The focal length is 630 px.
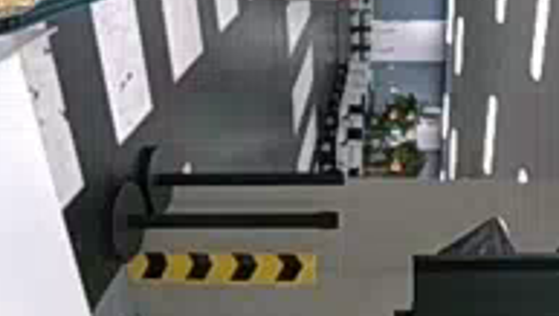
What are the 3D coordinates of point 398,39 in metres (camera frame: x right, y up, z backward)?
(2.547, 2.525, -13.122)

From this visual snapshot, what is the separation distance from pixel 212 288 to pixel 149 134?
0.77 meters

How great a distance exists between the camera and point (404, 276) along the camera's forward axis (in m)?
2.57

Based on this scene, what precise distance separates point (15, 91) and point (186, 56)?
9.614 feet

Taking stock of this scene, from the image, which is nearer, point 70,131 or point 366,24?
point 70,131

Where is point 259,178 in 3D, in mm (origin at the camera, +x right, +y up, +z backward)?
(-80, -93, -2931)

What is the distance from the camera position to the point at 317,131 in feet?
30.63

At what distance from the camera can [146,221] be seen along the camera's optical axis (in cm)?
264.3

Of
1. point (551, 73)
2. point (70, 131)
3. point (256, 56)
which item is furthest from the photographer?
point (551, 73)

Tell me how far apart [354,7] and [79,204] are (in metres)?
11.55

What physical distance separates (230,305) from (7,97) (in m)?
2.25

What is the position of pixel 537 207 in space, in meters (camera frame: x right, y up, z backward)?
(1.244, -0.238, -2.885)

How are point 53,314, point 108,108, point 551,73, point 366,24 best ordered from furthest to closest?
point 366,24, point 551,73, point 108,108, point 53,314

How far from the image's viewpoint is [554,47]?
5679 mm

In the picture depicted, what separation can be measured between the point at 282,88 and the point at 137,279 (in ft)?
12.82

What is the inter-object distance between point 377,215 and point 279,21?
3719 mm

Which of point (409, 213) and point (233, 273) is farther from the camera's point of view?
point (409, 213)

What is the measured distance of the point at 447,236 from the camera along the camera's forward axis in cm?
274.1

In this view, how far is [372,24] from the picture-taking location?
13.18m

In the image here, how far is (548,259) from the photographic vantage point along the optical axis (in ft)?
5.65

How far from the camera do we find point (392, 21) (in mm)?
13068

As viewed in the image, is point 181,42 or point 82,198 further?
point 181,42

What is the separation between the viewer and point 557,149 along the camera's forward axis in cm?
551.6
